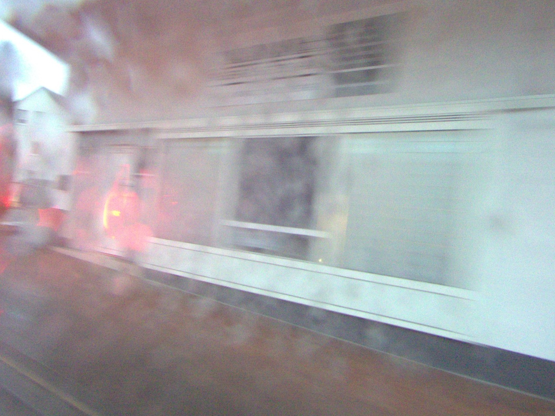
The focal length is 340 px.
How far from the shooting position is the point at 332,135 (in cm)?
441

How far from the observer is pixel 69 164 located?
734 centimetres

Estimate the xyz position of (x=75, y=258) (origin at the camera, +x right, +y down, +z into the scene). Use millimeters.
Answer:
(-4023, 961, 6908)

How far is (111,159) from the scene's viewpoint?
7.01m

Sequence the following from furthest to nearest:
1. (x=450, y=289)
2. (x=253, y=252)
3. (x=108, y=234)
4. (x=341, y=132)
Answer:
(x=108, y=234), (x=253, y=252), (x=341, y=132), (x=450, y=289)

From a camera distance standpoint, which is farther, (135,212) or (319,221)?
(135,212)

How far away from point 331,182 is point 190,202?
7.94 ft

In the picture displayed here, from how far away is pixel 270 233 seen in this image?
4.86 meters

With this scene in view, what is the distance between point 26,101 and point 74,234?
37.5 meters

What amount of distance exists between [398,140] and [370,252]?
52.2 inches

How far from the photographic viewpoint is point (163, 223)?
5.89 metres

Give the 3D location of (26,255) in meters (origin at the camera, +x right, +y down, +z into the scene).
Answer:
(-4.86, 0.88, 6.75)

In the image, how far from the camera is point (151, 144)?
6.27 m

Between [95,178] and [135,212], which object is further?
[95,178]

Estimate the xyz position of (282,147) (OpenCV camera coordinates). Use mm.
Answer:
(81, -803, 4767)

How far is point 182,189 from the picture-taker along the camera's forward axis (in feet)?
18.6

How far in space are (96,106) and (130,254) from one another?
326 cm

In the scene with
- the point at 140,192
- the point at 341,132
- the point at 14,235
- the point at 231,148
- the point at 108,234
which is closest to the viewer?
the point at 341,132

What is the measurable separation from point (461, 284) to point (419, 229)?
0.70 metres

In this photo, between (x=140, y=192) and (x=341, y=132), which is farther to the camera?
(x=140, y=192)

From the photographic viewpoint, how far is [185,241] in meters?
5.48

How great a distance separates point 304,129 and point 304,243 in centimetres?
148

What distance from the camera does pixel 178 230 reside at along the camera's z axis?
565 cm
